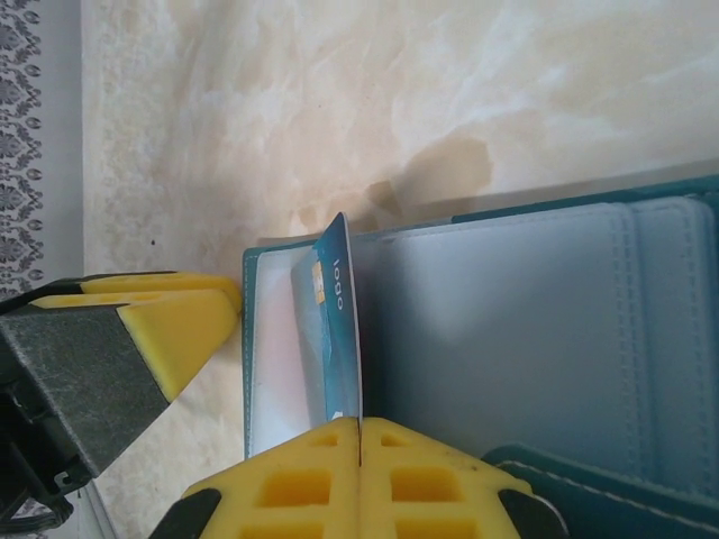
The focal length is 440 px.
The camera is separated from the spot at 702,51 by 0.067 m.
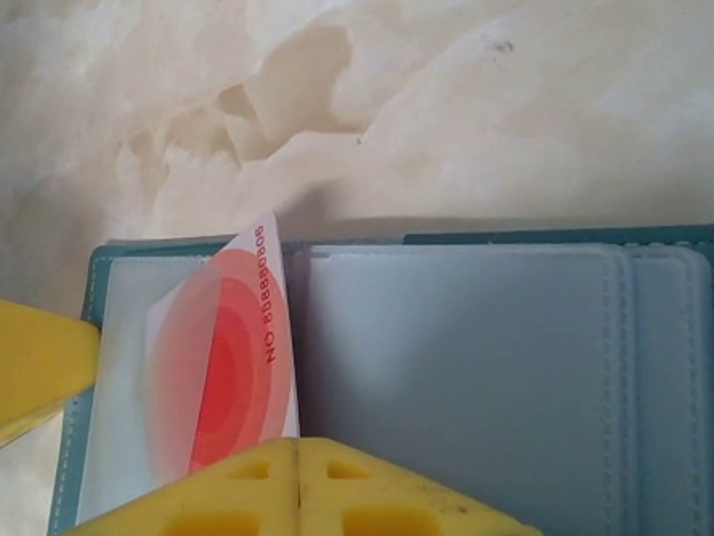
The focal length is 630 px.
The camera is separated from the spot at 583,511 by 0.089 m.
